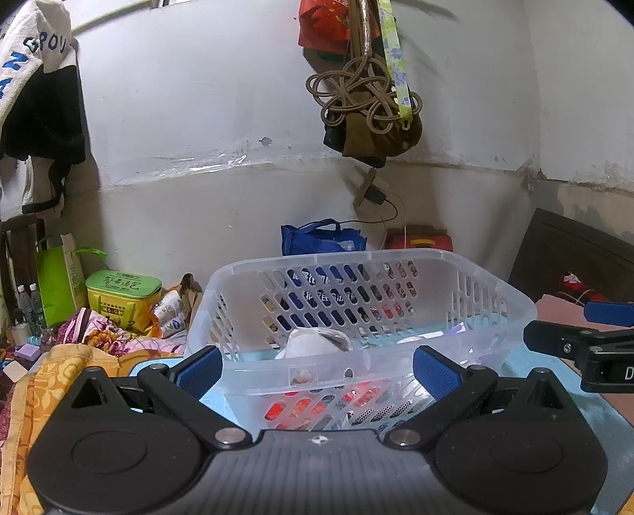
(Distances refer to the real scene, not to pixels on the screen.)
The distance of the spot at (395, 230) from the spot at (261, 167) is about 20.3 inches.
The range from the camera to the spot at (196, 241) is 37.1 inches.
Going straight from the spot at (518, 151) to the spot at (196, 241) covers 53.5 inches.
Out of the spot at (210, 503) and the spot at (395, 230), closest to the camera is the spot at (210, 503).
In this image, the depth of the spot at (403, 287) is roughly 14.1 inches.
